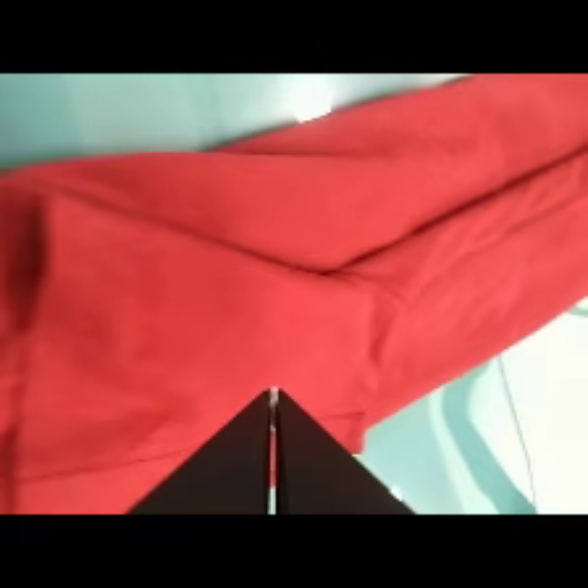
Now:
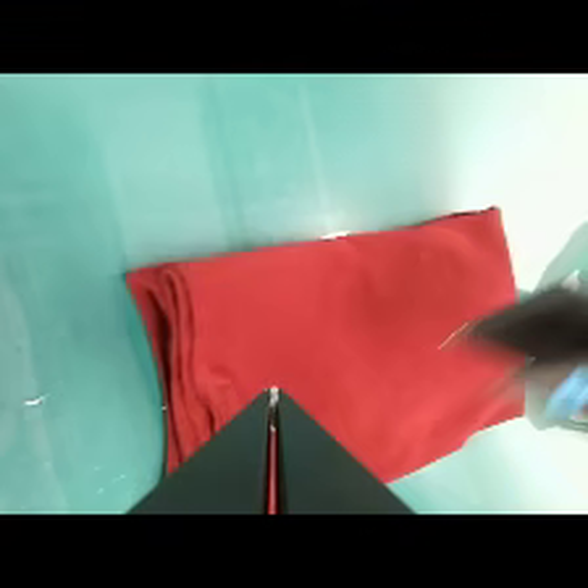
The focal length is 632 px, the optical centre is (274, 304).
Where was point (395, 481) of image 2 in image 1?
hidden
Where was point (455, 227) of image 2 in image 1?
[402, 109]
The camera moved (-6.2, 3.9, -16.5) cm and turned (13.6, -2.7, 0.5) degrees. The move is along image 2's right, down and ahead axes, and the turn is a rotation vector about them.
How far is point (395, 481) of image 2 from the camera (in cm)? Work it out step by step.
Same point in image 1: hidden, so can't triangulate
Estimated depth ≈ 46.9 cm
